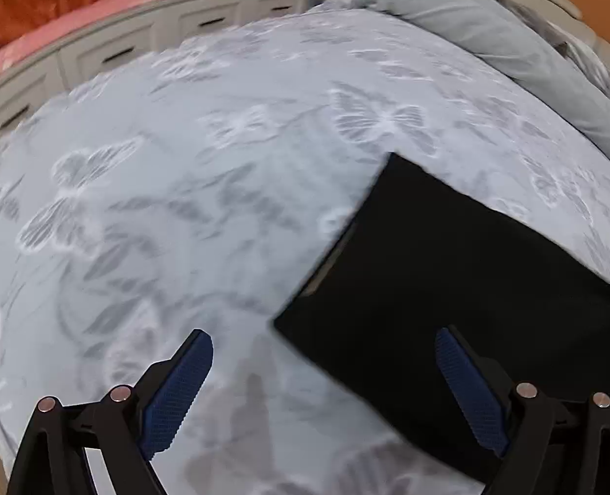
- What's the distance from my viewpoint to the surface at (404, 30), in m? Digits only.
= 0.606
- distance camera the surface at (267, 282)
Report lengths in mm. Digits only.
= 181
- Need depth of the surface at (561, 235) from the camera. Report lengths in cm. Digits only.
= 25.1
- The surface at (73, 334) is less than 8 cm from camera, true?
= No
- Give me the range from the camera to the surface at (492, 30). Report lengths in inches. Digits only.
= 22.1
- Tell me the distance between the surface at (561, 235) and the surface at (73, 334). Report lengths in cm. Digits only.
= 45.3
